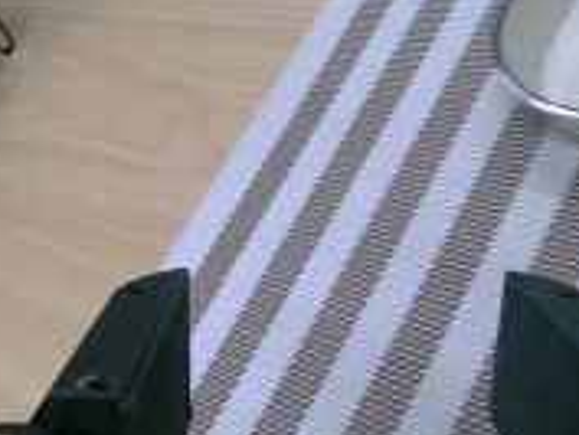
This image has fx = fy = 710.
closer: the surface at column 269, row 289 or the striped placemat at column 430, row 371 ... The striped placemat at column 430, row 371
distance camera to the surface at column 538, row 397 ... 3.4 in
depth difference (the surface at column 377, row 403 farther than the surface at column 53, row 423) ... 3.7 in
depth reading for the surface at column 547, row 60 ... 7.5 in
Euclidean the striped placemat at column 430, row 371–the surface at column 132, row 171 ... 5.4 in
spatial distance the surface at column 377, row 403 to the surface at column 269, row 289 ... 1.9 in
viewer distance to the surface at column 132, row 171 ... 9.9 in
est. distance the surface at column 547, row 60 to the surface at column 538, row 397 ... 5.1 in
